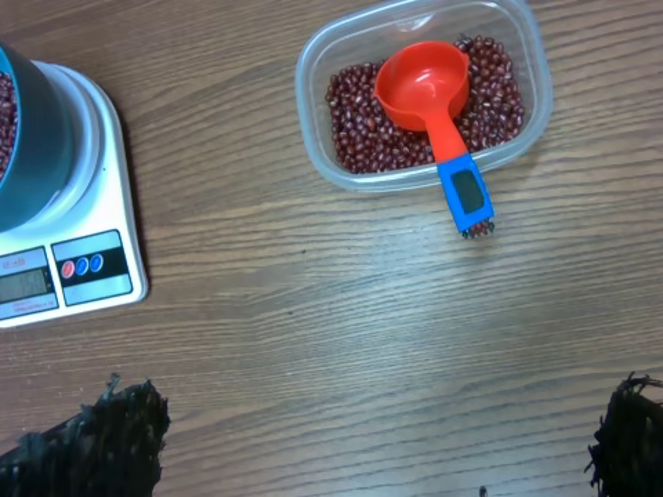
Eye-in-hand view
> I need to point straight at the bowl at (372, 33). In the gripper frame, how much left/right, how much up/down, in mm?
13mm left, then 77mm up
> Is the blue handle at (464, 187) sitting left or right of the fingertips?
Right
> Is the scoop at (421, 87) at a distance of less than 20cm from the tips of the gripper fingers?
No
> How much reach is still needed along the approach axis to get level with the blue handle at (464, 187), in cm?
18.0cm
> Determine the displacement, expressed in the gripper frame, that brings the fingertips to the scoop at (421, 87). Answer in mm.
23mm right, then 41mm up, then 278mm forward
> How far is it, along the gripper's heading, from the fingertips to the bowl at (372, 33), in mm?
262mm
